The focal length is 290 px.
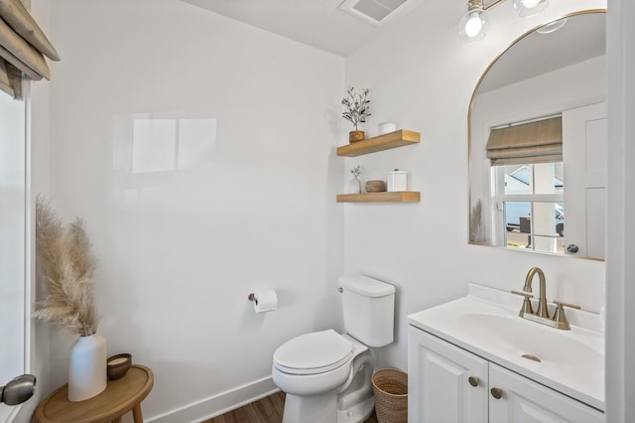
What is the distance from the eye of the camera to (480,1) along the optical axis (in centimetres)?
128

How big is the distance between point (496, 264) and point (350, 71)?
1750 mm

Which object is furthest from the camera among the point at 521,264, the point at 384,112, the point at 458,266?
the point at 384,112

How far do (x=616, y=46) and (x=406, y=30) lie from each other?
1.80 m

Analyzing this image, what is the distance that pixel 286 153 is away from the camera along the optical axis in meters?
2.07

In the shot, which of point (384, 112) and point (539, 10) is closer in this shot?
point (539, 10)

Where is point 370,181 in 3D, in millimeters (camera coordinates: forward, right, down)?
(2051, 380, -217)

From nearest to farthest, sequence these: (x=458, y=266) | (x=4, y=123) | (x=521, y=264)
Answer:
1. (x=4, y=123)
2. (x=521, y=264)
3. (x=458, y=266)

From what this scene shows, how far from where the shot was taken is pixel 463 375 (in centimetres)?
106

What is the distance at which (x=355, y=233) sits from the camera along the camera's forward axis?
2.25 meters

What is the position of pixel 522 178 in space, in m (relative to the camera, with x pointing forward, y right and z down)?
(1.30, 0.93, -0.15)

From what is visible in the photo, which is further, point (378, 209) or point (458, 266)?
point (378, 209)

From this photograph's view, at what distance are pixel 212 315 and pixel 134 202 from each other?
2.67ft

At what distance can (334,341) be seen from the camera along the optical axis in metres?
1.76

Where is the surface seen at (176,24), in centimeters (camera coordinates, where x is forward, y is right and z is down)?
(168, -83, -110)

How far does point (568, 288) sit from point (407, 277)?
0.80m

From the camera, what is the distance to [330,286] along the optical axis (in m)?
2.29

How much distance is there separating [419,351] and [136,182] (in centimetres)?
166

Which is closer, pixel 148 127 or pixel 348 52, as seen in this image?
pixel 148 127

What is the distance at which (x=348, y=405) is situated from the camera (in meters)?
1.77

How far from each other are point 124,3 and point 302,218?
161 centimetres

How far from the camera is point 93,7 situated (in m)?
1.47

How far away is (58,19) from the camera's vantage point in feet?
4.58
